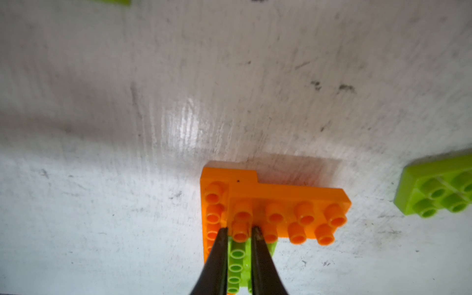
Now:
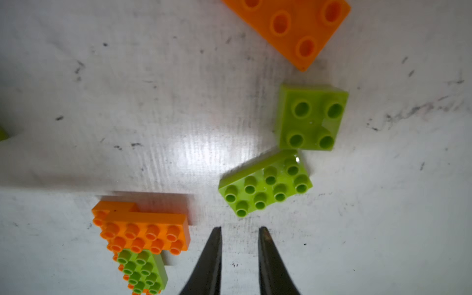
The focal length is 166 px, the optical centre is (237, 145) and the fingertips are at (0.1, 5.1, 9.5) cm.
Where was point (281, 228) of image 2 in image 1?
[412, 232]
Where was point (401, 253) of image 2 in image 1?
out of view
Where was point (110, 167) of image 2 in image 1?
[276, 114]
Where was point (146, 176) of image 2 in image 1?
[319, 140]
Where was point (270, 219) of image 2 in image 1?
[411, 221]
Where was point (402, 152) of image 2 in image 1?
out of view
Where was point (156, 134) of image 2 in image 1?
[389, 80]
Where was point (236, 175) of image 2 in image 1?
[442, 164]
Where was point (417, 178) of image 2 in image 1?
out of view
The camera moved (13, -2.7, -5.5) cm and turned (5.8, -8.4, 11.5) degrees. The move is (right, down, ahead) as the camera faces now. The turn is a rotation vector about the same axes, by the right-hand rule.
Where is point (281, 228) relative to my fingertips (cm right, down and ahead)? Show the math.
In image 1: (412, 232)
Lens distortion: small
Corrected for the turn = (412, 232) rotated by (-5.8, 8.4, -11.5) degrees = (508, 226)
Parallax in x = 508 - 281 = 227 px
Pixels from centre = 508 - 237 = 271 px
Depth = (focal length * move right - pixels from centre * move ahead) / parallax = (166 * 13 - 271 * (-5.5)) / 227 = (2158 - (-1490.5)) / 227 = 3648.5 / 227 = 16.1 cm
Right of the camera: about 4.4 cm
Down from the camera: about 7.5 cm
From the fingertips = (right, down, depth) - fingertips = (4.4, 7.5, 16.1) - (0.1, 5.1, 9.5) = (4.3, 2.4, 6.6) cm
Between the fingers? no
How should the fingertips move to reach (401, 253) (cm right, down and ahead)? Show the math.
In image 1: out of view, so can't triangulate
Estimated depth: about 17.8 cm
Right of the camera: about 17.8 cm
Down from the camera: about 10.9 cm
From the fingertips = (right, down, depth) - fingertips = (17.8, 10.9, 17.8) - (0.1, 5.1, 9.5) = (17.7, 5.8, 8.3) cm
Between the fingers? no
